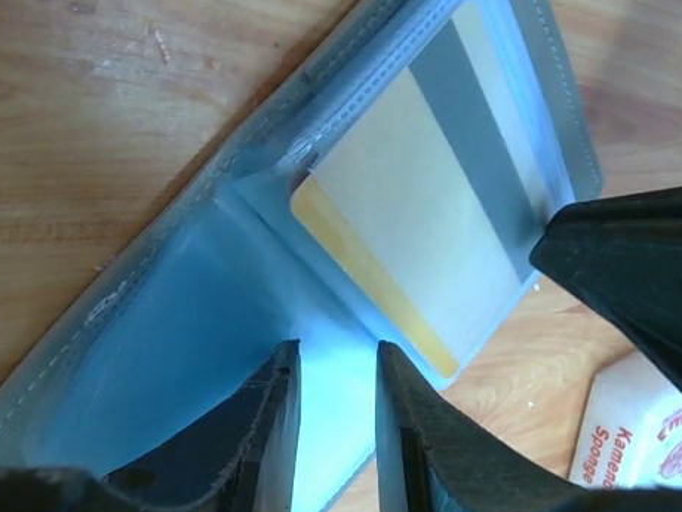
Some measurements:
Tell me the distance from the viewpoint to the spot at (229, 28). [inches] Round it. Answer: 5 inches
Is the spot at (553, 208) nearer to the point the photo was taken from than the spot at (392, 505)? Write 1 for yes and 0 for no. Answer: 0
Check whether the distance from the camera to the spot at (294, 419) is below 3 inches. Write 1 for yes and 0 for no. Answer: 0
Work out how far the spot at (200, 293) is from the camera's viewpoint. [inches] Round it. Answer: 5 inches
